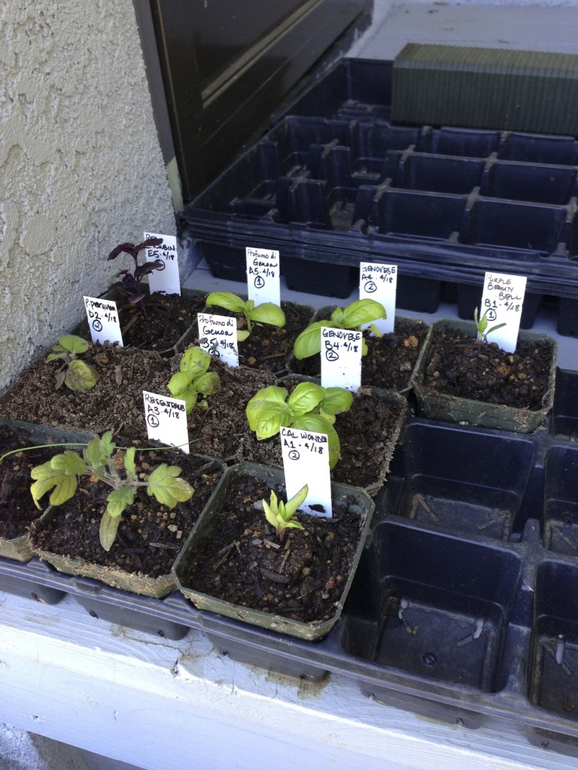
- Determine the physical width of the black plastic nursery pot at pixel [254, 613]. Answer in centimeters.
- about 8.9 cm
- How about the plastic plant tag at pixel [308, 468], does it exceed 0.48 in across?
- yes
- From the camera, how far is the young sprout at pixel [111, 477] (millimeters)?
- about 516 mm
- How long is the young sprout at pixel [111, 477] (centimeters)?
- about 8.2 cm
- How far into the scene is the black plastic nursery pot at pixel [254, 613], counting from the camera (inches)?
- about 18.5 in
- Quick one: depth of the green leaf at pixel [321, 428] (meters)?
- about 0.509 m
